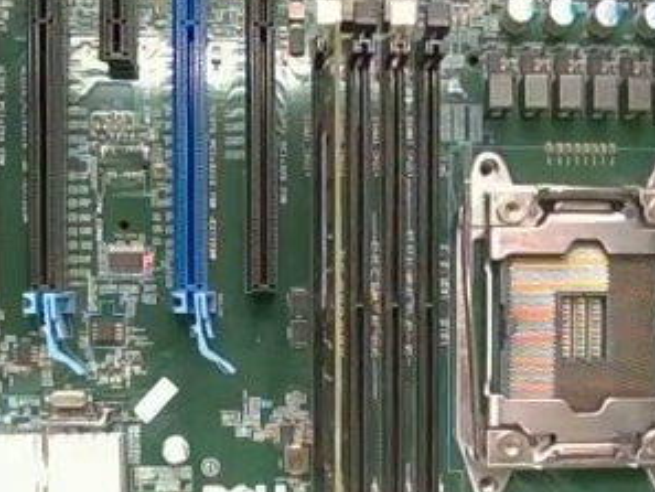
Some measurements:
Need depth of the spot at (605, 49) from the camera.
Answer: Around 269 millimeters.
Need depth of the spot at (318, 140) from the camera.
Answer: Around 259 millimeters.
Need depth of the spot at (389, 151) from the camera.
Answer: Around 259 millimeters.
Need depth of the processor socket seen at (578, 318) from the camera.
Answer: Around 260 millimeters.
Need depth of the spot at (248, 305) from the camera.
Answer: Around 254 millimeters.
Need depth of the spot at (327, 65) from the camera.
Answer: Around 257 millimeters.
